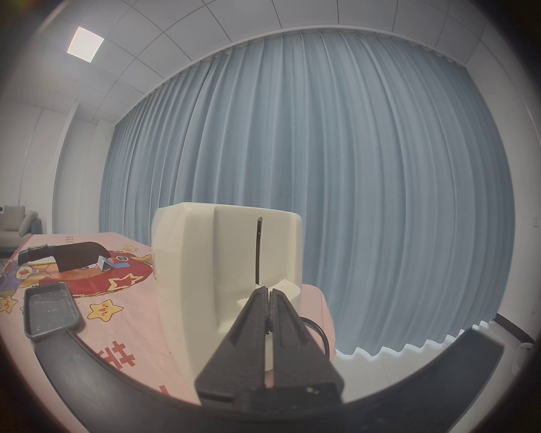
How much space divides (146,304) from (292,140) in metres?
0.97

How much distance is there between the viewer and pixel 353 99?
0.71 m

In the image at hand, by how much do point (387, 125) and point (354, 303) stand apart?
111.0 centimetres

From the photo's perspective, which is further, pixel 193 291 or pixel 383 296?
pixel 383 296

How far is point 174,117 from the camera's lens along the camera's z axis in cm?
119.4

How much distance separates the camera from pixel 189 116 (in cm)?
110.0

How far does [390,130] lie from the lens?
66.4 centimetres

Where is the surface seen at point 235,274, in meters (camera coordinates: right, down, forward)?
(-0.023, 0.038, 0.091)

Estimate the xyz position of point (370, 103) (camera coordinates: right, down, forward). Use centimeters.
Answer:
(64.2, -73.0, 67.7)

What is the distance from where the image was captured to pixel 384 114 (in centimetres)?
66.7

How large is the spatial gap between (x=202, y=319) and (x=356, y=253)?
85.3cm

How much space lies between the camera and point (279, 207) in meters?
0.82

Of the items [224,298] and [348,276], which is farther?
[348,276]

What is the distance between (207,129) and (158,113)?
1159 mm

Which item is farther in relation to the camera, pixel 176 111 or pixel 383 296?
pixel 176 111

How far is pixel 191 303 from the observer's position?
2.79 inches

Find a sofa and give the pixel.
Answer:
[14,223]

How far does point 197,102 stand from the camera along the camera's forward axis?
1072 mm
